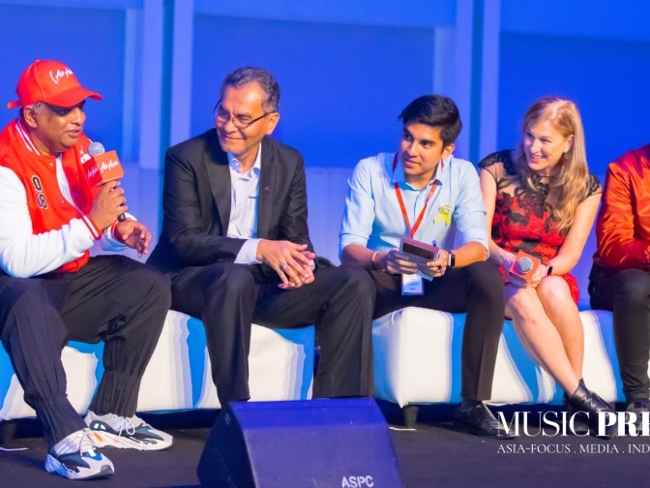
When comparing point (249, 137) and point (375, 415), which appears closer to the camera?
point (375, 415)

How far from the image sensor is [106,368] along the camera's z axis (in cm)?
644

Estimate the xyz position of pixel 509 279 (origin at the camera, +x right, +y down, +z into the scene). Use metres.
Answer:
(0.60, 0.12, 7.30)

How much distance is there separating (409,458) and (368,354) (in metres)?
0.60

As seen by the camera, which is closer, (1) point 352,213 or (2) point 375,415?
(2) point 375,415

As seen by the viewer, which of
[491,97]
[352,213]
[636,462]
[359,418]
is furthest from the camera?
[491,97]

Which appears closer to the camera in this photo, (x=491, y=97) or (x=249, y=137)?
(x=249, y=137)

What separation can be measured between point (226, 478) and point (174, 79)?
21.5ft

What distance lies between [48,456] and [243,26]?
637cm

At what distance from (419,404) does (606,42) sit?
19.9 ft

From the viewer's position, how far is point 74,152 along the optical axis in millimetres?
6686

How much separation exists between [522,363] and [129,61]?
4488mm

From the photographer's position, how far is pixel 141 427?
21.2 feet

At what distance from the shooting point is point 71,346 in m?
6.54

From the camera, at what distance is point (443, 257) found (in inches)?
275

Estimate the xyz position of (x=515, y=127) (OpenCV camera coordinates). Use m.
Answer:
(1.09, -0.67, 12.80)

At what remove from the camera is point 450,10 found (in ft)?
39.8

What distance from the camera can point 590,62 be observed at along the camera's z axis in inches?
518

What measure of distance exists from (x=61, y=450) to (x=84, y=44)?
5.83 meters

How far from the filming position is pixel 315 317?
273 inches

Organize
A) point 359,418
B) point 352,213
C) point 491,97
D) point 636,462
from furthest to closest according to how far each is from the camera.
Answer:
point 491,97 → point 352,213 → point 636,462 → point 359,418

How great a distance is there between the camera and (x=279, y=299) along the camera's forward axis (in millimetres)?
6882

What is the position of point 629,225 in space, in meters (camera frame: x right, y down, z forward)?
(1.06, -0.07, 7.76)
